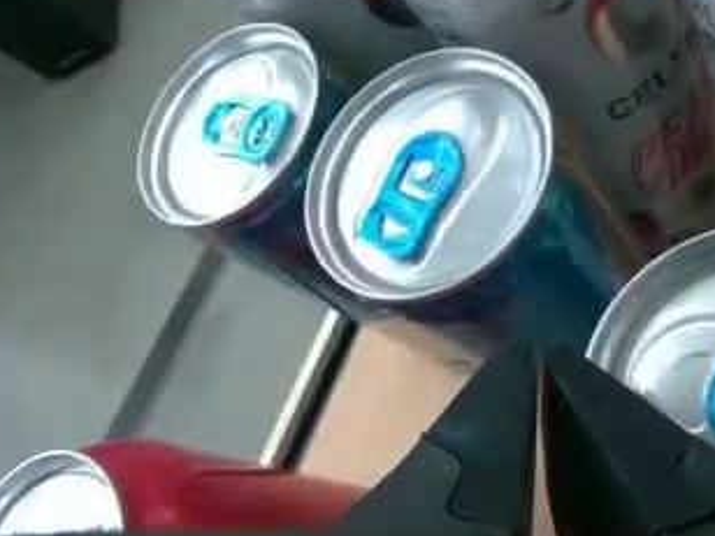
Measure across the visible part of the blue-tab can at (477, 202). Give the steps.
True size ~ 4.5 cm
Edges: (411, 317), (542, 93)
Size in the image = sqrt((542 - 411)**2 + (317 - 93)**2) = 259 px
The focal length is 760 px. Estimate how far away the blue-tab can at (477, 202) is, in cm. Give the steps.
Depth = focal length * true size / size in the image = 760 * 4.5 / 259 = 13.2 cm
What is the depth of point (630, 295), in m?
0.109
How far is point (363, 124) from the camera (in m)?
0.150
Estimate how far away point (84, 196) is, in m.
1.917
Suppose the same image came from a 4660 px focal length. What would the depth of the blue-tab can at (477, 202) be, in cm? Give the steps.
Depth = focal length * true size / size in the image = 4660 * 4.5 / 259 = 81.0 cm
